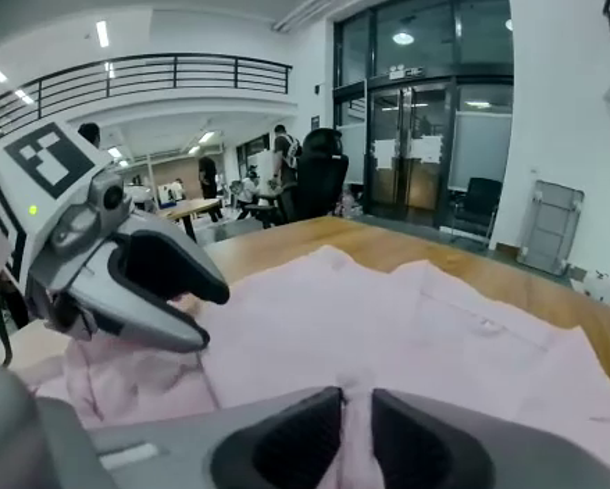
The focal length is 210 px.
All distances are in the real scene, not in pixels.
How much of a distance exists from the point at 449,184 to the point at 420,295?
3655mm

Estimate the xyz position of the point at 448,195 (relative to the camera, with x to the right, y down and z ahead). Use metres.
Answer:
(2.284, -0.916, 2.955)

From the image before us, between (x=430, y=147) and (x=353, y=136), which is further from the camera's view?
(x=353, y=136)

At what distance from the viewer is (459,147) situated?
2.673 metres

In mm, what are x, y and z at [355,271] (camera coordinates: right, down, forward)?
(68, 36, 280)

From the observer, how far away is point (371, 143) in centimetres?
398.8

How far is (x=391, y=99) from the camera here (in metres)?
3.390

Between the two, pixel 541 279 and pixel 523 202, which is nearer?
pixel 541 279

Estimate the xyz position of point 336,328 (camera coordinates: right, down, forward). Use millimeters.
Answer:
(28, 78, 183)

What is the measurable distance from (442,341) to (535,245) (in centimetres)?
308.6

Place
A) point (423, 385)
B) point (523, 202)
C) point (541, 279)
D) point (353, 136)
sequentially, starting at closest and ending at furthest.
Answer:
1. point (423, 385)
2. point (541, 279)
3. point (523, 202)
4. point (353, 136)

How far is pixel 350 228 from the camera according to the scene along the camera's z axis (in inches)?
21.02

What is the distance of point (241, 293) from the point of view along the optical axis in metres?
0.246

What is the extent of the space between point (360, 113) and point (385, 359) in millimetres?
4950

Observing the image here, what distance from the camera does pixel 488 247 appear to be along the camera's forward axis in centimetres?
230.6

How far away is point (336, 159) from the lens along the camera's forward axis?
1300 millimetres

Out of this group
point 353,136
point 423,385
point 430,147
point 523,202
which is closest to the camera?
point 423,385

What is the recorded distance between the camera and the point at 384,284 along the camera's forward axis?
24.4 centimetres

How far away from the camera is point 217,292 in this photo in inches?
7.05

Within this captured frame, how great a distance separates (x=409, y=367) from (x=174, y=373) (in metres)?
0.192

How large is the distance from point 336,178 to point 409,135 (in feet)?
9.377

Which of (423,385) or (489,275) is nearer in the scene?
(423,385)

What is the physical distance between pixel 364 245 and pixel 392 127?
407.4 cm
